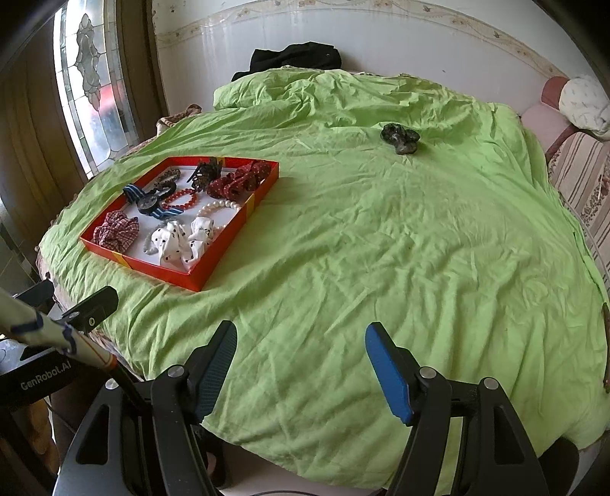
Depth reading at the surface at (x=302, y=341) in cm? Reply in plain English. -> The surface at (x=302, y=341) sits about 19.5 centimeters away.
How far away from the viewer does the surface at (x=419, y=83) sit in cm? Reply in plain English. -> Close to 47.0 centimeters.
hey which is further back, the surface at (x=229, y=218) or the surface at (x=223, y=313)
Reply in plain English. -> The surface at (x=229, y=218) is more distant.
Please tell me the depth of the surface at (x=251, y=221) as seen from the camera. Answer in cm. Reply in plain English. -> Maybe 30.8 centimeters.
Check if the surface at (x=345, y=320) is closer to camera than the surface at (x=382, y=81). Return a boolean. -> True
